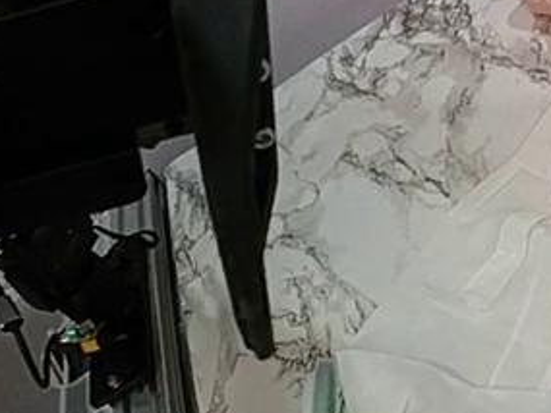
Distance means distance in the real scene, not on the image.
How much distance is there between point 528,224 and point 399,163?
143 mm

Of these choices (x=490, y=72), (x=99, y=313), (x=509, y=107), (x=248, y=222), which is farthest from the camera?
(x=99, y=313)

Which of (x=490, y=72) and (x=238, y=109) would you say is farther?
(x=490, y=72)

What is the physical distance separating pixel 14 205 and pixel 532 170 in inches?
13.02

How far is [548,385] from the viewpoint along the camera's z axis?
1.018 ft

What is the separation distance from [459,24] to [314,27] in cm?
17.4

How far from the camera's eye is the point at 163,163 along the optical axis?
2.425 ft

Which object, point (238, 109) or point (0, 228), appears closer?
point (238, 109)

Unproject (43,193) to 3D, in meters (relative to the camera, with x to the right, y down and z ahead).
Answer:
(-0.063, -0.004, 0.171)

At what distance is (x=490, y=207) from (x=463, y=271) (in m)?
0.049

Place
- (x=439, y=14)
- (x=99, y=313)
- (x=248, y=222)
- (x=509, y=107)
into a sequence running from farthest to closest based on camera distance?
(x=439, y=14) → (x=99, y=313) → (x=509, y=107) → (x=248, y=222)

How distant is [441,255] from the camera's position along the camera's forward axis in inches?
16.14

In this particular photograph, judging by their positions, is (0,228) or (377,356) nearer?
(0,228)

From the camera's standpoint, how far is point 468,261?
1.283ft

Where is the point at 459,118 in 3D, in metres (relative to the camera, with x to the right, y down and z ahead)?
(0.141, -0.068, 0.492)

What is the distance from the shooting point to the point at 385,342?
39.2 centimetres

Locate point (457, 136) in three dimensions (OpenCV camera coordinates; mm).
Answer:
(136, -53, 480)

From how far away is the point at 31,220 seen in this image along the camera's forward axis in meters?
0.174

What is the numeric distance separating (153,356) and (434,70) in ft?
1.114

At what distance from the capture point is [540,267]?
35.4cm

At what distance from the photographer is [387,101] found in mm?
560

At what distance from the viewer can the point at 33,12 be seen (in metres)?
0.134

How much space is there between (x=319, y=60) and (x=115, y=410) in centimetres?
40.0
